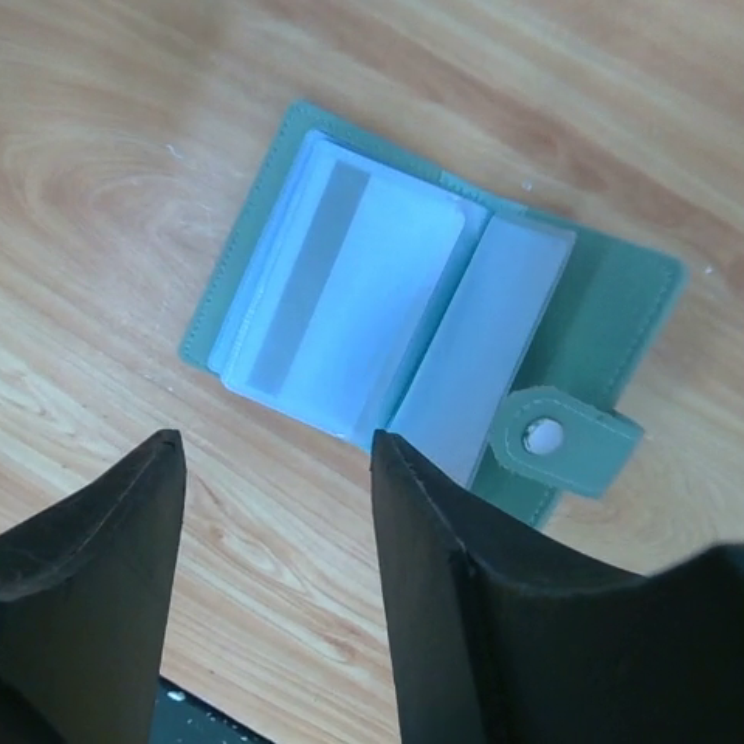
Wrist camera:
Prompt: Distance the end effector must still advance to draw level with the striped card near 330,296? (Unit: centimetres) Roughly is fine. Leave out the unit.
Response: 9

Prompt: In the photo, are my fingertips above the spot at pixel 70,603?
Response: yes

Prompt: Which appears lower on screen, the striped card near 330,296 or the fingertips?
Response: the fingertips

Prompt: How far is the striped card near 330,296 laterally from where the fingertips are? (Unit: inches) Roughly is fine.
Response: 1 to the right

